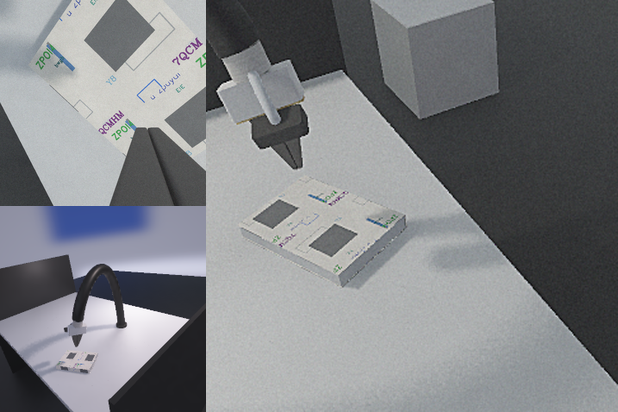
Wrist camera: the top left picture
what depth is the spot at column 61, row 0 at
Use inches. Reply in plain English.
Somewhere near 7.5 inches.
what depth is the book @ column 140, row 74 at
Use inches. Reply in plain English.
Somewhere near 6.7 inches.
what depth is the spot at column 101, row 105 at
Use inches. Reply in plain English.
Somewhere near 7.5 inches.
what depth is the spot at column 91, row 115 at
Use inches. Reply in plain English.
Somewhere near 7.8 inches.
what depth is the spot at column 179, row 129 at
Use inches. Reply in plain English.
Somewhere near 7.0 inches.
